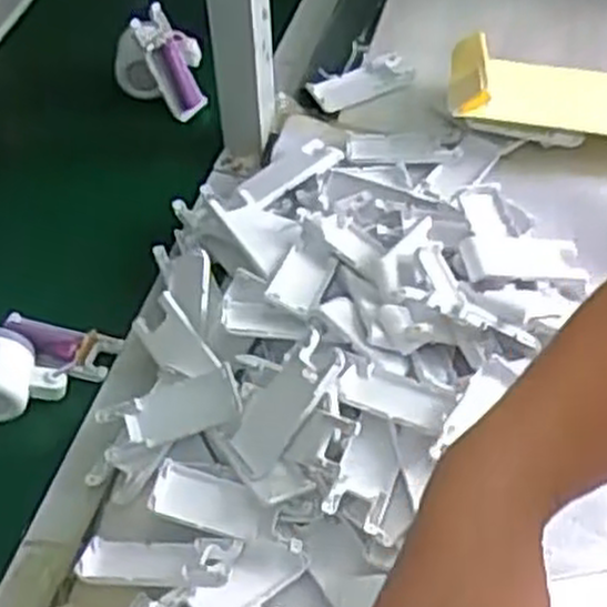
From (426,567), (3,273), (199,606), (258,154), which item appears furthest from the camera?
(3,273)

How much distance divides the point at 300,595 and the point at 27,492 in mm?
263

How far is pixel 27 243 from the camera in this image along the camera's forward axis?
92.3 centimetres

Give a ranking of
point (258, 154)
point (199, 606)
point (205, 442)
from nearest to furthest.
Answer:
point (199, 606)
point (205, 442)
point (258, 154)

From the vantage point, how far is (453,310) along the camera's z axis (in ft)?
2.10

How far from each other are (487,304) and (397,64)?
36.5 centimetres

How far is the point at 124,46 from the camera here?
866 millimetres

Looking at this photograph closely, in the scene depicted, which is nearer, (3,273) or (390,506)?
(390,506)

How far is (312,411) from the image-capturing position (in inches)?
23.10

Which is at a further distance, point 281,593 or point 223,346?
point 223,346

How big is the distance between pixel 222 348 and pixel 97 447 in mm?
117

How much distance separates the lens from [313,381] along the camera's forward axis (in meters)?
0.59

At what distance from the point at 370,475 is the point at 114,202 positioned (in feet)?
1.44

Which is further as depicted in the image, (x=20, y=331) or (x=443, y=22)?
(x=443, y=22)

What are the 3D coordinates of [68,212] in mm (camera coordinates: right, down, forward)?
(-242, -93, 911)

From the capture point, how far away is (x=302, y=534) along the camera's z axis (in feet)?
1.92

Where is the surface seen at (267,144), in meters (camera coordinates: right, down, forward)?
(-0.033, -0.144, 0.828)

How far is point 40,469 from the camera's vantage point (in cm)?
70.5

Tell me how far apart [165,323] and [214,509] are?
16.0 centimetres

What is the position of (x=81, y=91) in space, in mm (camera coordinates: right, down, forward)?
(-248, -235, 1000)

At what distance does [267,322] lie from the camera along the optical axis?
0.66m

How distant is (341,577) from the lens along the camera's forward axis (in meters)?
0.57

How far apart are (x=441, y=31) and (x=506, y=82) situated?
0.15 m
